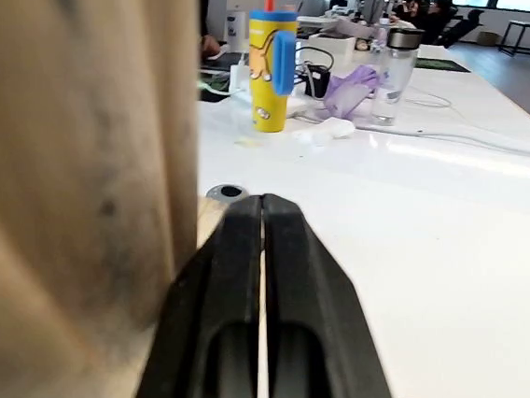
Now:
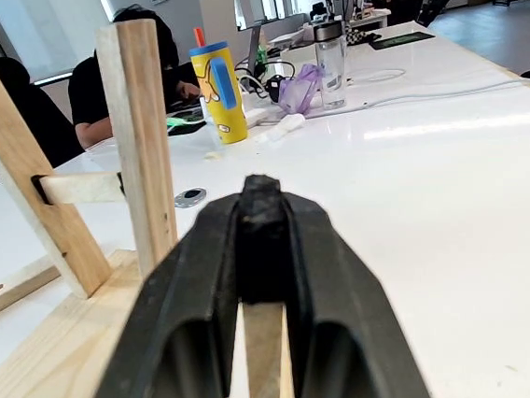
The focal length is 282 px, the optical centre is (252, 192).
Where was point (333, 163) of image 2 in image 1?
[401, 199]
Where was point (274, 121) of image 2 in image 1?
[313, 119]
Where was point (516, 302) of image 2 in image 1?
out of view
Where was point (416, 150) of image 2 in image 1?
[494, 211]
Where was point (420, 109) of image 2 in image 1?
[481, 156]
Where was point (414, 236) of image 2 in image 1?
[527, 336]
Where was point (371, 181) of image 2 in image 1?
[455, 239]
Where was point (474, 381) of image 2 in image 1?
out of view
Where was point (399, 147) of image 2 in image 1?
[474, 200]
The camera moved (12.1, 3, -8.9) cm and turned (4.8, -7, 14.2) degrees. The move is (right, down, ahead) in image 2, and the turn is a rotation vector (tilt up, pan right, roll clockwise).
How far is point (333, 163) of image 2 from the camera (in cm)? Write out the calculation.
Match in image 1: (401, 199)
Lens distortion: small
With the camera's turn undone = (401, 199) rotated by (-4.8, 7, -14.2) degrees = (448, 180)
Shift in x = 448 - 333 = 115 px
Pixels from centre = 448 - 252 = 196 px
Depth = (focal length × move right - pixels from centre × move ahead) / shift = (282 × 12.1 - 196 × (-8.9)) / 115 = (3412.2 - (-1744.4)) / 115 = 5156.6 / 115 = 44.8 cm
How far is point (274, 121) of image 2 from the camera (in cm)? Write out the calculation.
Match in image 1: (313, 119)
Lens distortion: small
With the camera's turn undone = (313, 119) rotated by (-4.8, 7, -14.2) degrees = (331, 125)
Shift in x = 331 - 274 = 57 px
Pixels from centre = 331 - 252 = 79 px
Depth = (focal length × move right - pixels from centre × move ahead) / shift = (282 × 12.1 - 79 × (-8.9)) / 57 = (3412.2 - (-703.1)) / 57 = 4115.3 / 57 = 72.2 cm
